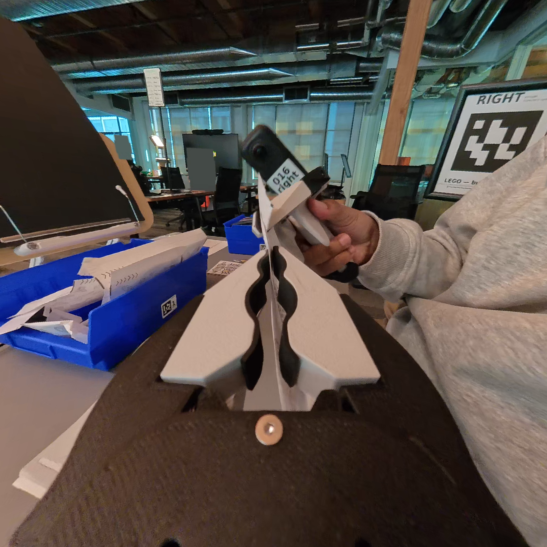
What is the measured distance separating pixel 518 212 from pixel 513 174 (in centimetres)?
8.9

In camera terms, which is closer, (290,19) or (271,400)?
(271,400)

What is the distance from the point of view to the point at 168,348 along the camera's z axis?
0.072 metres

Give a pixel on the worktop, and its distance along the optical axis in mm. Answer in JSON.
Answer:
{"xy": [44, 399], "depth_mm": 275}

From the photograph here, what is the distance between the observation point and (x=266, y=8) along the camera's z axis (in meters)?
3.448

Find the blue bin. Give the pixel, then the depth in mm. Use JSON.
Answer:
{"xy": [142, 319], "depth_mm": 357}

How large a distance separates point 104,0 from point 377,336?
4196 mm

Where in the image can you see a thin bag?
(273, 298)

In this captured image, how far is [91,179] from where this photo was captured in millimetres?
475

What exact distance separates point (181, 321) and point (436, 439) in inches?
3.11

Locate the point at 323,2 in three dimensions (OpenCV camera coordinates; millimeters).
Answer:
(692, -3769, 3194)

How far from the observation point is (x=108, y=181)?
503 millimetres

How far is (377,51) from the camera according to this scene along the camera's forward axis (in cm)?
361.8

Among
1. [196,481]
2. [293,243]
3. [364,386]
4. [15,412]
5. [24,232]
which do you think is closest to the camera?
[196,481]

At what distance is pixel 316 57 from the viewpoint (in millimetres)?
4025

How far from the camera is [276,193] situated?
296 millimetres

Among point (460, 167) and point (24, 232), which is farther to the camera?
point (460, 167)

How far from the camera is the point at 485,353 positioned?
19.0cm

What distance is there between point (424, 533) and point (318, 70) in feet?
19.686

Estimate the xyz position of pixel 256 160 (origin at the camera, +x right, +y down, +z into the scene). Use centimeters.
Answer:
(-2.0, -13.4, 27.2)
